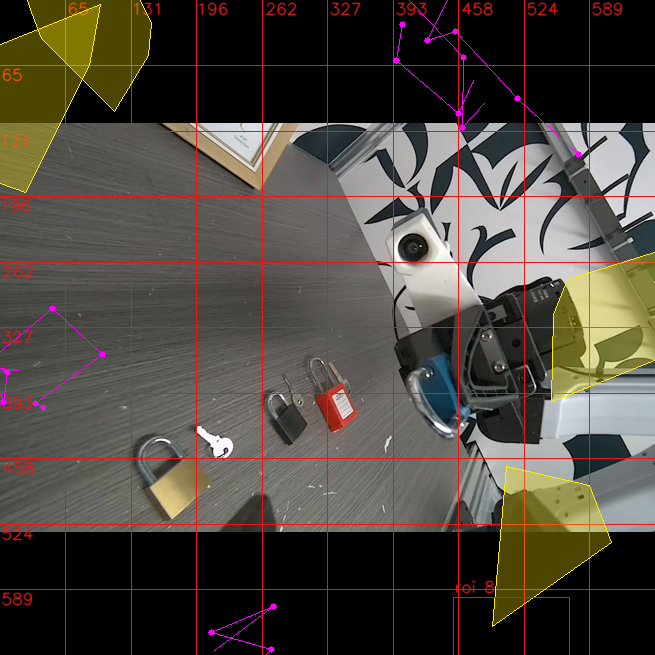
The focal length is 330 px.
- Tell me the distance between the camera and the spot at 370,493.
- 0.413 m
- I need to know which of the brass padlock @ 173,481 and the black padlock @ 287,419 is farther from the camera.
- the black padlock
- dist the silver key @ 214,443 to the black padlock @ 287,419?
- 0.077 m
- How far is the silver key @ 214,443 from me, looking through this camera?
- 0.301 m
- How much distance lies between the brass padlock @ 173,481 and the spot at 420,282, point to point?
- 0.221 m
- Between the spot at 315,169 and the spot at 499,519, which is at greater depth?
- the spot at 315,169
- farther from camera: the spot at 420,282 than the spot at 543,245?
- no
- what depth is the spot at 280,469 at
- 0.338 m
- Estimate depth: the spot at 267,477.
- 0.325 m
